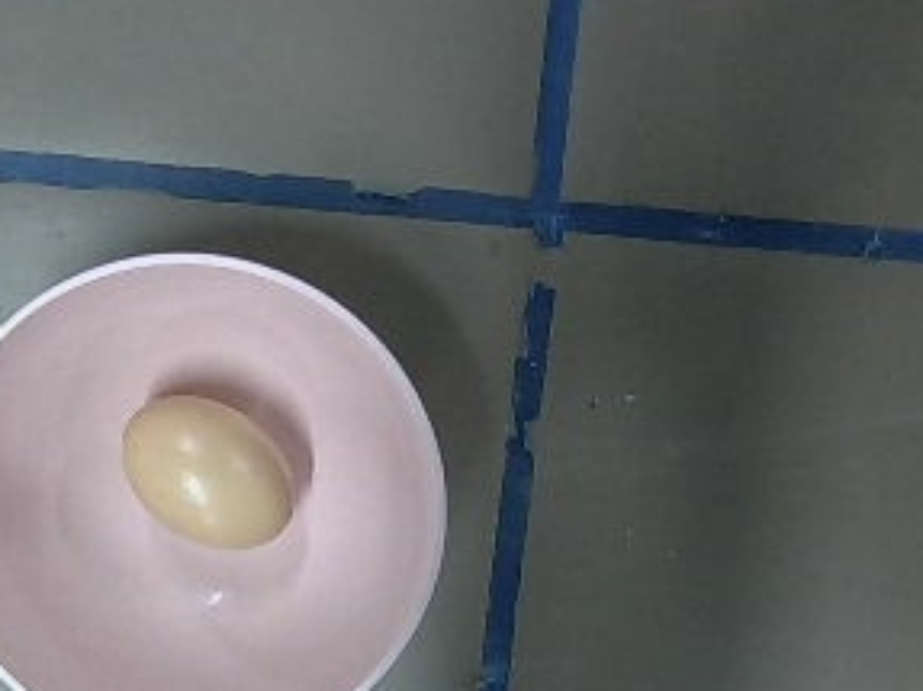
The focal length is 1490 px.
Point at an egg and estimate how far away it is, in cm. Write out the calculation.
Position in the image: (210, 477)
Edges: (127, 432), (291, 514)
Apparent size = √((291 − 127)² + (514 − 432)²) = 183 px
Physical size ≈ 5.7 cm
Depth = focal length × physical size / apparent size = 1490 × 5.7 / 183 = 46.4 cm
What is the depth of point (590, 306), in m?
0.481
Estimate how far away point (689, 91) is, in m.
0.467
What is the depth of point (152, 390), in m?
0.483
